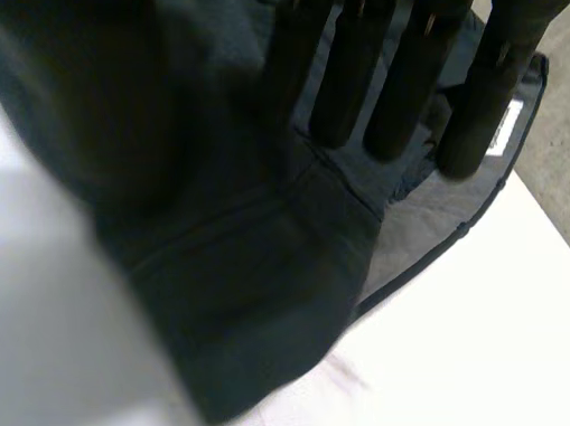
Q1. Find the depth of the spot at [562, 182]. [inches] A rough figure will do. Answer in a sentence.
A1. The depth of the spot at [562, 182] is 22 inches.

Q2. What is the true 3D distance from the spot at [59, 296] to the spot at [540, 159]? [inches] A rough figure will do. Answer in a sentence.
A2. The direct distance between the spot at [59, 296] and the spot at [540, 159] works out to 24 inches.

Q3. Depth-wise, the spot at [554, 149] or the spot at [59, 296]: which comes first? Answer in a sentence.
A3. When the spot at [554, 149] and the spot at [59, 296] are compared by distance to the camera, the closer is the spot at [59, 296].

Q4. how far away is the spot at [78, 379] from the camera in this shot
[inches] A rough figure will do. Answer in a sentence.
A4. The estimated depth of the spot at [78, 379] from the camera is 6 inches.

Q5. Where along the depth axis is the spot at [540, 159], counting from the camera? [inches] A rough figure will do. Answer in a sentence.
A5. The distance between the lens and the spot at [540, 159] is 22 inches.

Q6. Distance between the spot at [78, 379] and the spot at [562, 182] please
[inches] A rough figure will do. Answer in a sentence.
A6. Taking depth into account, the spot at [78, 379] and the spot at [562, 182] are 24 inches apart.

